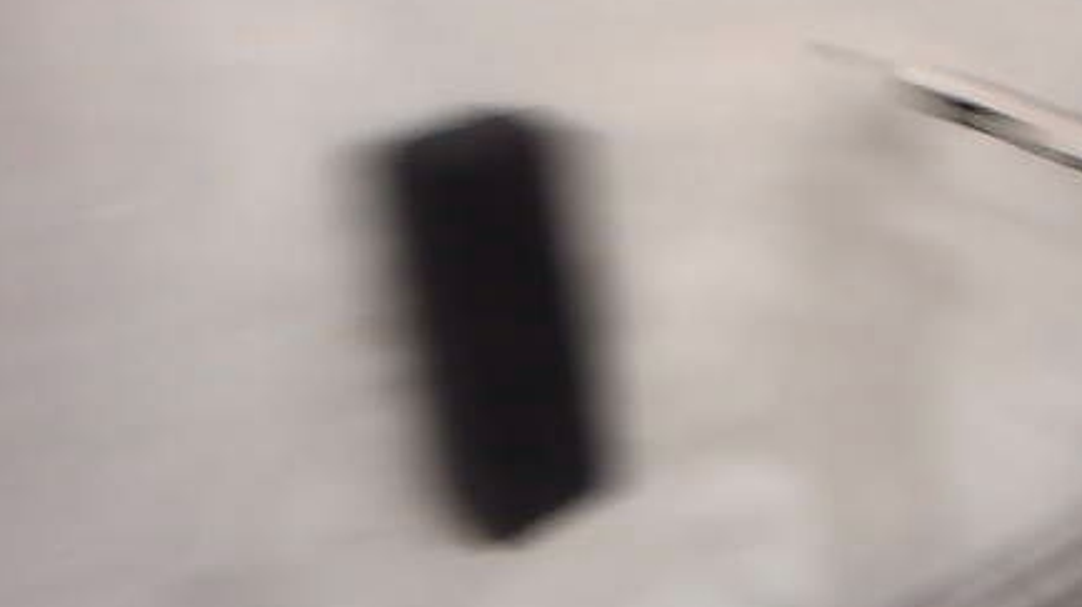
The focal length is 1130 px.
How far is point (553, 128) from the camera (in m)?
0.33
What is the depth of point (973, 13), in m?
0.44
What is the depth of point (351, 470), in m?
0.33
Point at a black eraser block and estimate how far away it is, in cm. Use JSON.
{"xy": [478, 188], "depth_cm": 29.0}
